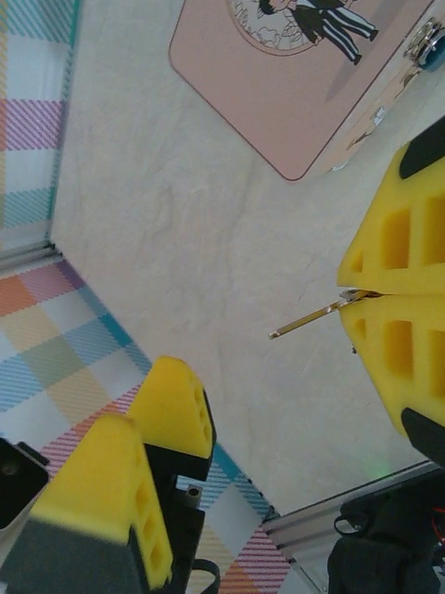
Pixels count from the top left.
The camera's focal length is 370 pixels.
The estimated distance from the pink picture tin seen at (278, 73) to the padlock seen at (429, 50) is 101 mm.
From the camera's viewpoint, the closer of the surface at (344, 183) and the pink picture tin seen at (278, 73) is the pink picture tin seen at (278, 73).
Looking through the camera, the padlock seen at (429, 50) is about 238 mm away.
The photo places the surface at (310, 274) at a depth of 416 mm.
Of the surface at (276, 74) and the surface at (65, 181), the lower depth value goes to the surface at (276, 74).
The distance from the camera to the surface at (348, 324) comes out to 85 mm.
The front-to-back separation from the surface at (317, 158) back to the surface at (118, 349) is 488 mm.
